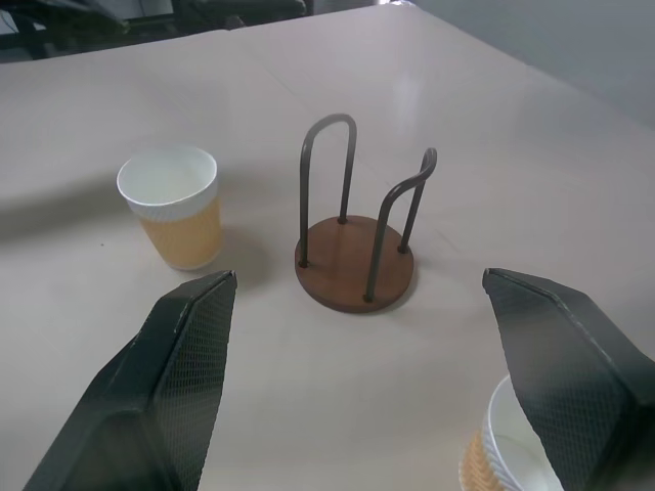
<question>For a two-finger grasp, how wide is the paper cup located at [167, 183]?
(A) 3.3 cm
(B) 1.8 cm
(C) 11.5 cm
(D) 6.2 cm</question>
<answer>D</answer>
<question>Before I go further, how long is the paper cup located at [167, 183]?
(A) 4.6 cm
(B) 10.0 cm
(C) 21.3 cm</question>
<answer>B</answer>
<question>Estimate the camera's range to the holder located at [346, 242].
(A) 20.6 cm
(B) 36.8 cm</question>
<answer>B</answer>
